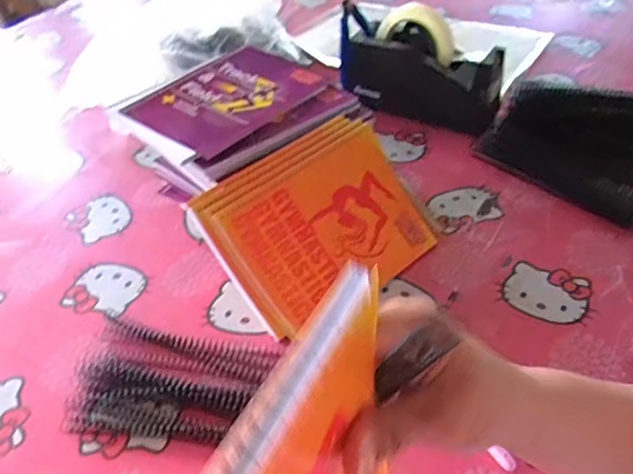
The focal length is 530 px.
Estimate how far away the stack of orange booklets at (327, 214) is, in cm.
53.6
